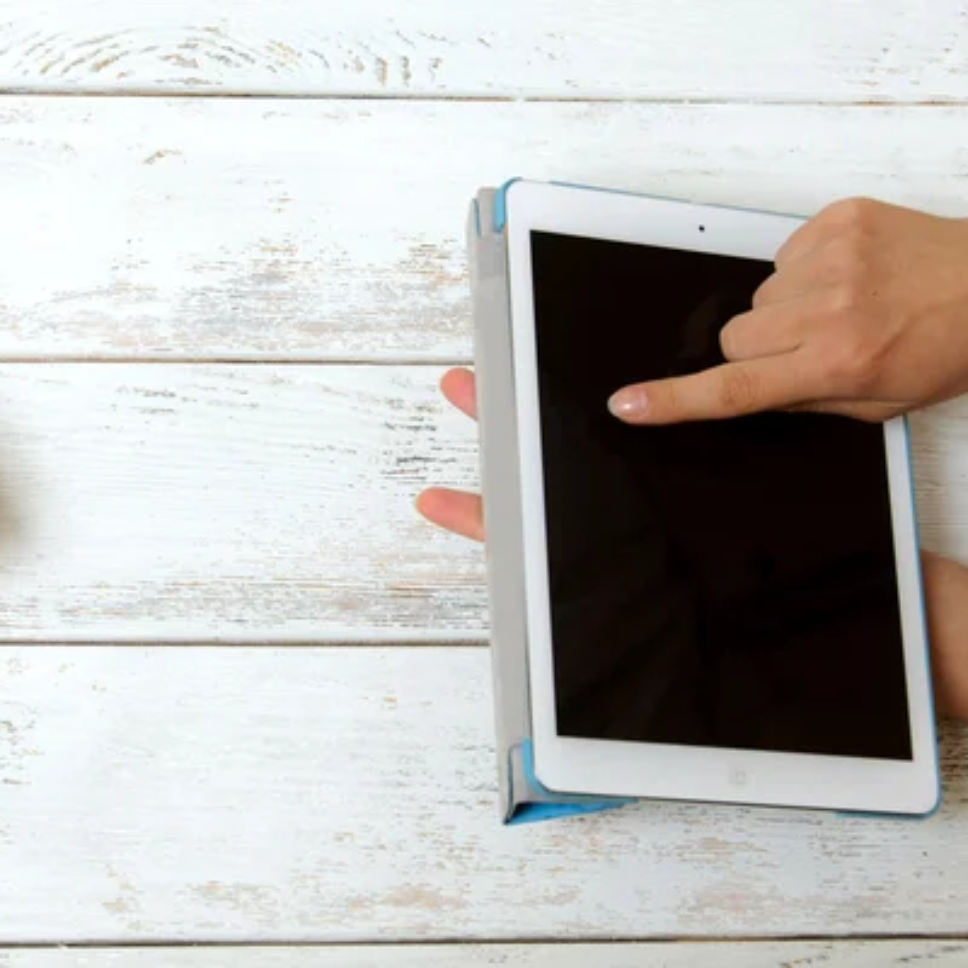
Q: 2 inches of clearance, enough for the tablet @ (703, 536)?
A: No
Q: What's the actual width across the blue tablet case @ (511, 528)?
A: Looks like 7.8 inches.
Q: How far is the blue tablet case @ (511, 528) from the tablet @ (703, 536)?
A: Just about 2.9 inches.
